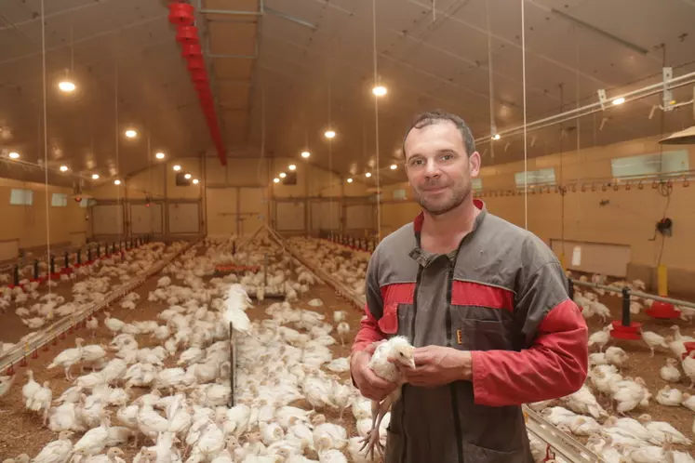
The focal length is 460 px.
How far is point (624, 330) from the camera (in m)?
4.918
